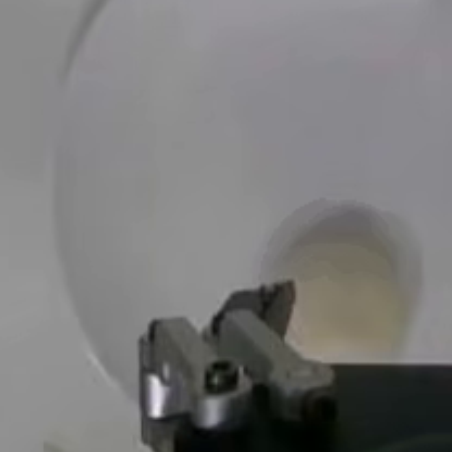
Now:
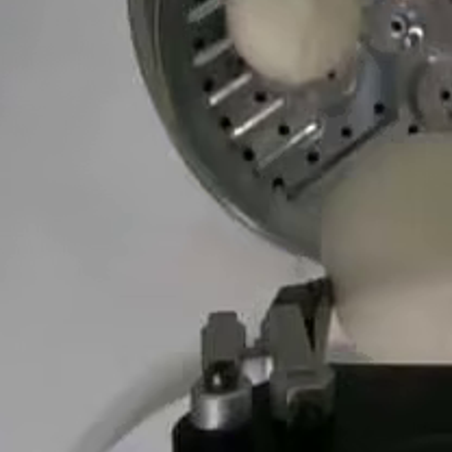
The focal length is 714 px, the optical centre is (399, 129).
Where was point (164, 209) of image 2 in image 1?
out of view
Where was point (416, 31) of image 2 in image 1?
out of view
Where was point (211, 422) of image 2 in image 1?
on the gripper
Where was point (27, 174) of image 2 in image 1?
out of view
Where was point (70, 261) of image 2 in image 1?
out of view
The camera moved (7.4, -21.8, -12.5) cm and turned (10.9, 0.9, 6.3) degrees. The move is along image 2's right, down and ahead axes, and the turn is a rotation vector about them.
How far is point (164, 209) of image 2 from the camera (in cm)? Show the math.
Match in image 1: out of view, so can't triangulate
Depth by eye ≈ 53.4 cm
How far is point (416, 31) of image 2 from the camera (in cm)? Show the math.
Match in image 1: out of view, so can't triangulate
Depth by eye ≈ 44.5 cm
